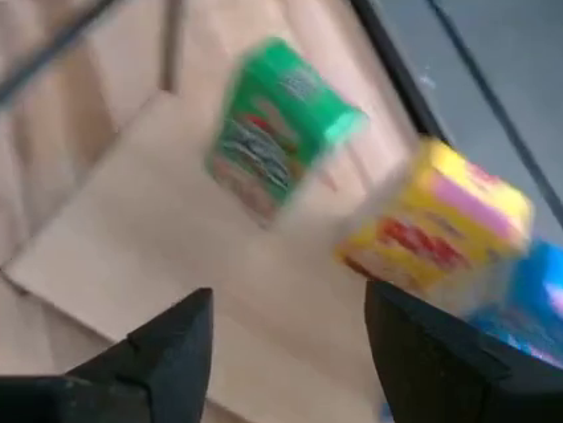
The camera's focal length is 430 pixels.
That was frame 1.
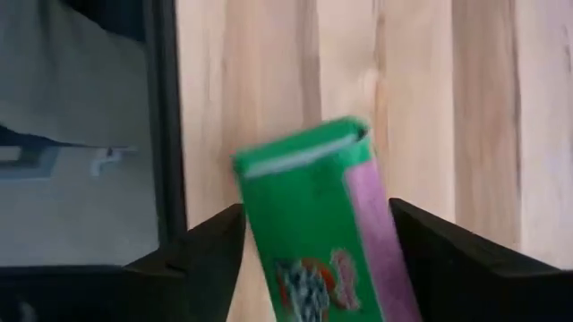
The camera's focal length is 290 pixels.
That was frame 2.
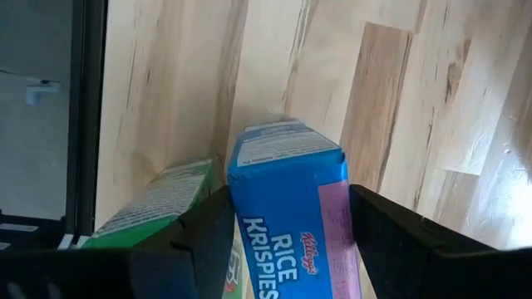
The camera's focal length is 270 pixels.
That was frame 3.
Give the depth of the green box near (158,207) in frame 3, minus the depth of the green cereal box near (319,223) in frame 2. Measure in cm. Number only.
4.3
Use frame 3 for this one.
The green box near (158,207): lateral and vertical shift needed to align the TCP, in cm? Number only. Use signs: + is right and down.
(-5.8, 0.7)
